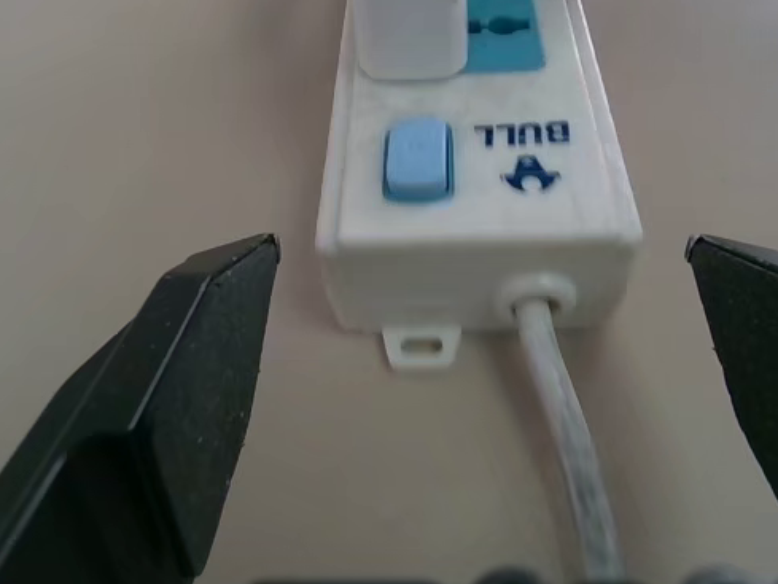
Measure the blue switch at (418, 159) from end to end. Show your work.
Actual span ≈ 1.2 cm
Edge pixels: (384, 159), (452, 159)
Span in the image = 452 − 384 = 68 px
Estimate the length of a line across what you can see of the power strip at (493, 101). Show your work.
Actual span ≈ 5.6 cm
Edge pixels: (327, 146), (599, 73)
Span in the image = √((599 − 327)² + (146 − 73)²) = 282 px
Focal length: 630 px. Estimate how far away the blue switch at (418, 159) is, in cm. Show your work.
Depth = focal length × actual span / span in the image = 630 × 1.2 / 68 = 11.1 cm
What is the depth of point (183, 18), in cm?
20.7
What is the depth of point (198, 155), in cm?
16.8
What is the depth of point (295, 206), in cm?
15.5
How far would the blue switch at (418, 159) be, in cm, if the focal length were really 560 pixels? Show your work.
Depth = focal length × actual span / span in the image = 560 × 1.2 / 68 = 9.9 cm
